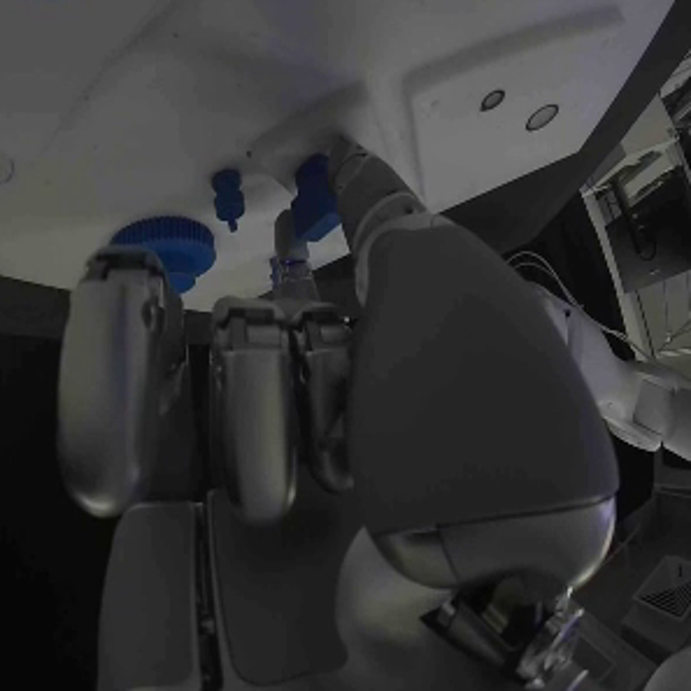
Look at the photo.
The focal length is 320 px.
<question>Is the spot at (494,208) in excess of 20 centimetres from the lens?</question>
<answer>Yes.</answer>
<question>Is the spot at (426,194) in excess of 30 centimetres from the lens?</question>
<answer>No.</answer>
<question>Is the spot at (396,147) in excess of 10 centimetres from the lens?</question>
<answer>Yes.</answer>
